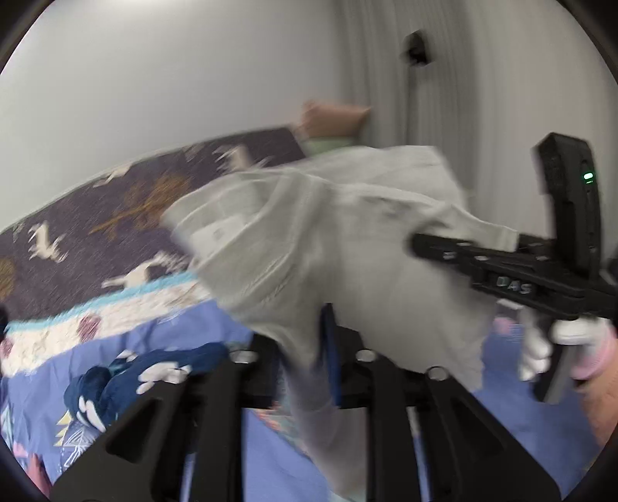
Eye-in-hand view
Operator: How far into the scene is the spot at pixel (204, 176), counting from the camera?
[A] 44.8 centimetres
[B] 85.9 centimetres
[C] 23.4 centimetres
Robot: [B] 85.9 centimetres
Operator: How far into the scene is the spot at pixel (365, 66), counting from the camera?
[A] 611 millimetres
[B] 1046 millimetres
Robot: [B] 1046 millimetres
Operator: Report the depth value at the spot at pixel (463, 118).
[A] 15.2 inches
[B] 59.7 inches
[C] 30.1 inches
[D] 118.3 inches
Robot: [C] 30.1 inches
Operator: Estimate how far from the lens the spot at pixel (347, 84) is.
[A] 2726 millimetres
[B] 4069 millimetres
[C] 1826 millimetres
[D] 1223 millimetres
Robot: [D] 1223 millimetres
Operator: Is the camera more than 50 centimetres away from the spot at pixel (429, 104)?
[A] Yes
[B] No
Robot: [A] Yes
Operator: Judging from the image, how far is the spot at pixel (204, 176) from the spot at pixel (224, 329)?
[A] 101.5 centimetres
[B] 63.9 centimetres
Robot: [B] 63.9 centimetres
